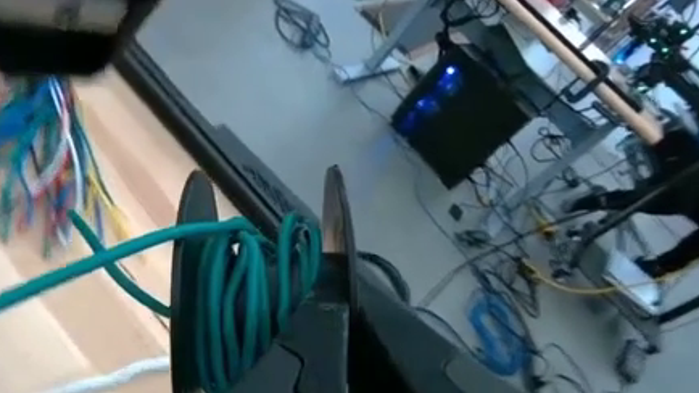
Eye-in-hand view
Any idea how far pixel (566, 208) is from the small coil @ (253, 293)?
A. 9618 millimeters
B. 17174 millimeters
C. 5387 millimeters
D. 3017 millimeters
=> D
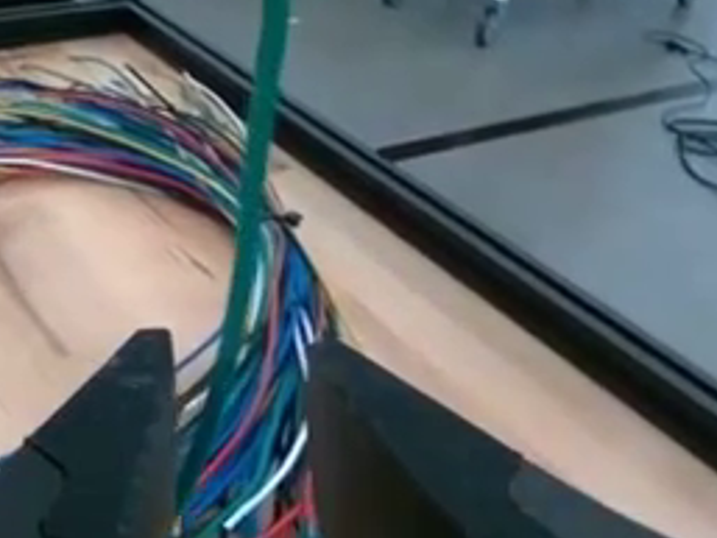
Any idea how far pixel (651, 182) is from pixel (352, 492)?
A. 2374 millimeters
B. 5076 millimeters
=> A
